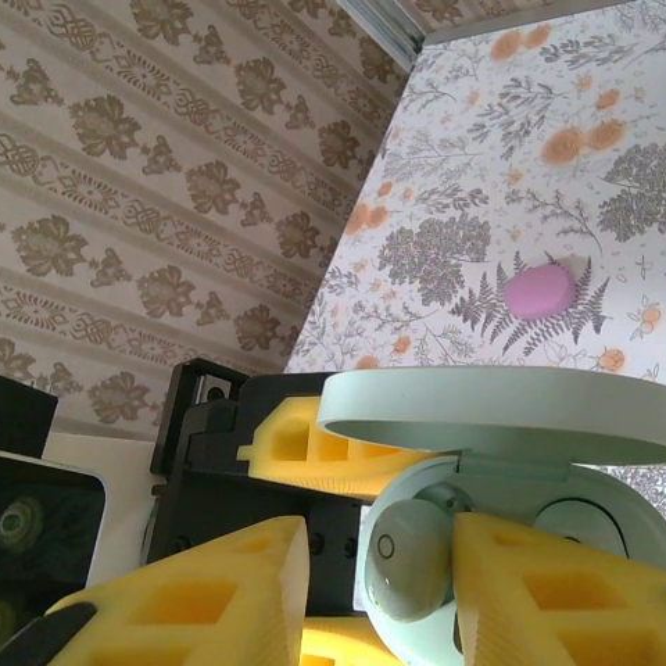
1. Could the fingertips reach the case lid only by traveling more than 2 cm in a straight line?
yes
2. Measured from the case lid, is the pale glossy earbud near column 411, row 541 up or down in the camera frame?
down
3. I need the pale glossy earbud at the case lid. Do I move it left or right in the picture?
right
